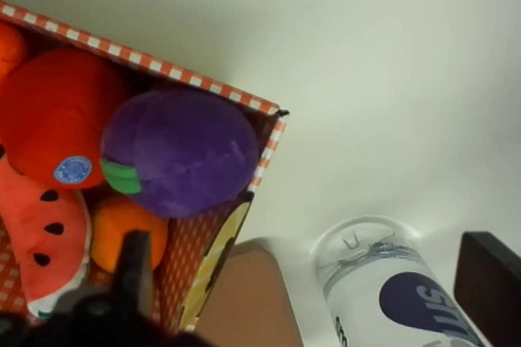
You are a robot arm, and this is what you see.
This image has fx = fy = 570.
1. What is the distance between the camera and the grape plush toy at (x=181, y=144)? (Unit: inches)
10.5 in
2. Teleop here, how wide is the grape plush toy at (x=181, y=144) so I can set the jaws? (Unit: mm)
80 mm
